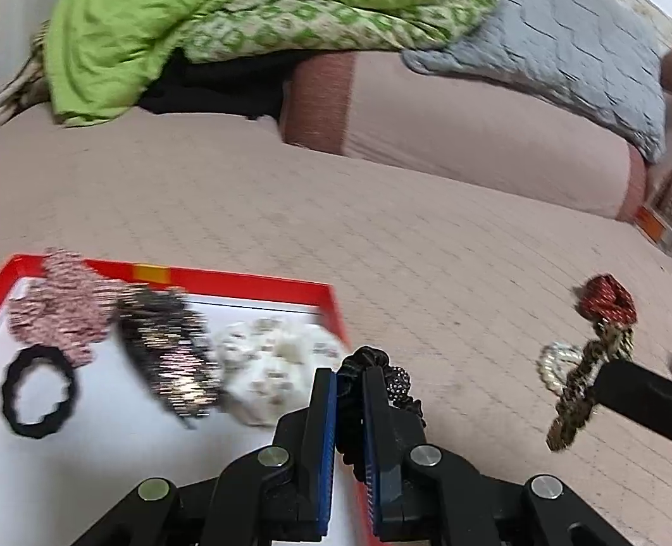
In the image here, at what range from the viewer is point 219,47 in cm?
53.4

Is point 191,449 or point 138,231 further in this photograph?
point 138,231

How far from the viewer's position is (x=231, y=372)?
0.642ft

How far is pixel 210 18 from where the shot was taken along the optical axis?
534mm

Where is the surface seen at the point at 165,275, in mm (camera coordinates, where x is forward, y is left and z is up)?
(265, 124, -1)

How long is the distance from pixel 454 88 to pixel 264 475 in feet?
2.174

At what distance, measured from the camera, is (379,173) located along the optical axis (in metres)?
0.570

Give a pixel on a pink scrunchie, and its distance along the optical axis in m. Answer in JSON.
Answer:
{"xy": [58, 305], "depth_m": 0.200}

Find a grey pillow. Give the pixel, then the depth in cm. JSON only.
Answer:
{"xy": [574, 45], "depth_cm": 56.8}

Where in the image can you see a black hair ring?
(36,391)

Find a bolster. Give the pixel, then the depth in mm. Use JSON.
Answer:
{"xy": [454, 135], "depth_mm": 610}

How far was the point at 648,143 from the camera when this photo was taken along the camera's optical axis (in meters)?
0.645

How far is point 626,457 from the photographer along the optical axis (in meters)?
0.231

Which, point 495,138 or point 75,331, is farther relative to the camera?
point 495,138

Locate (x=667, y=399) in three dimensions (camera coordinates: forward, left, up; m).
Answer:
(0.087, -0.108, -0.041)

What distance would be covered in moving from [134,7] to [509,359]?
0.695 m

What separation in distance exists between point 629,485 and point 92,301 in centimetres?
41.5

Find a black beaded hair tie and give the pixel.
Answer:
[392,378]

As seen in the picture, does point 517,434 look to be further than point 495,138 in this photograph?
No

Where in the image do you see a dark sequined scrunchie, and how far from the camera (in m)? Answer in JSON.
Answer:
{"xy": [166, 350], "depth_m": 0.191}

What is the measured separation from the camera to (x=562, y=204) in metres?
0.676

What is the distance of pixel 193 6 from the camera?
501 mm

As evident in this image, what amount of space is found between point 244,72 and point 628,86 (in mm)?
784
